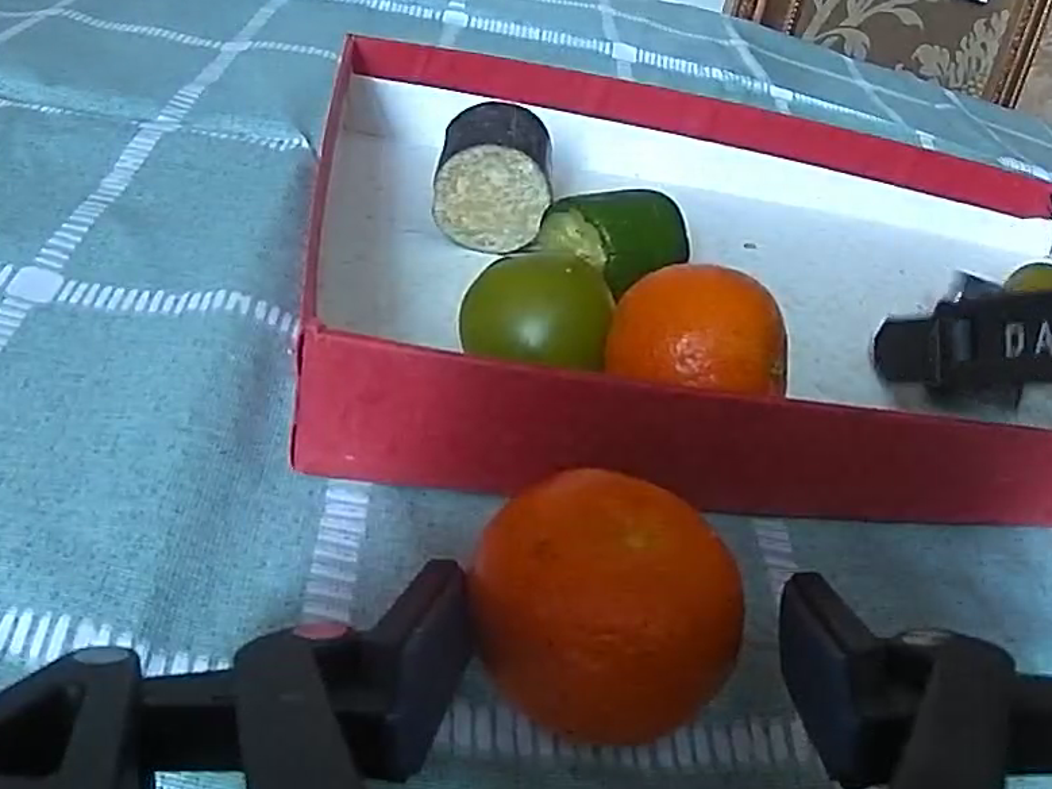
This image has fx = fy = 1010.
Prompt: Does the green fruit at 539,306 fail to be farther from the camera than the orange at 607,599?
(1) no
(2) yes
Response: 1

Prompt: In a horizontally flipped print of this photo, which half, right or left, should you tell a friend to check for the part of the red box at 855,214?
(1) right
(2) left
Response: 2

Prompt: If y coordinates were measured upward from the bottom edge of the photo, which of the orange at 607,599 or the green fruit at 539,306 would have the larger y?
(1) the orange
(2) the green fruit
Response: 2

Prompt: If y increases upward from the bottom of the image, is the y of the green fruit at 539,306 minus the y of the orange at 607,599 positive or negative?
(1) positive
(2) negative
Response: 1

